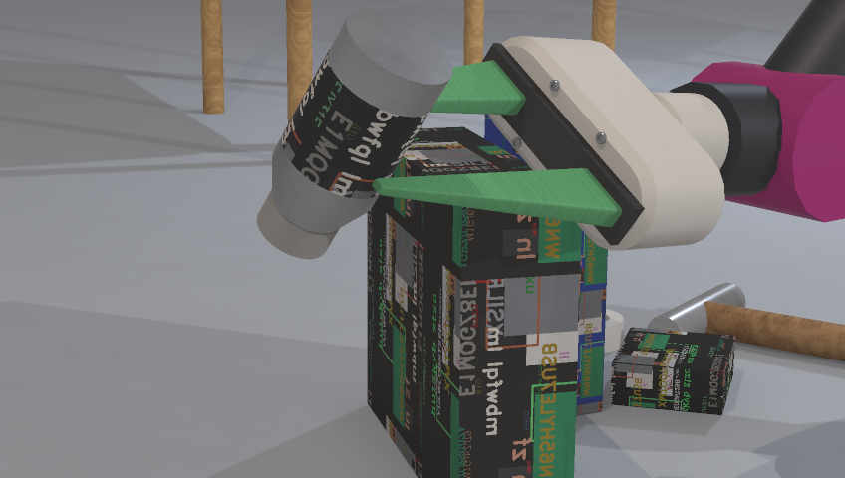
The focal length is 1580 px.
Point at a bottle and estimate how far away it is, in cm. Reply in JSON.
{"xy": [351, 129], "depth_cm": 55.9}
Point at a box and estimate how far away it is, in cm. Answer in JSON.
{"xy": [472, 324], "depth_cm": 77.0}
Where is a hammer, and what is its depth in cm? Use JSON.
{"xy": [753, 324], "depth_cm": 109.9}
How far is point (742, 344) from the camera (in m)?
1.117
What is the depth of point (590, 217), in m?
0.635
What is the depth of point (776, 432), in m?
0.944
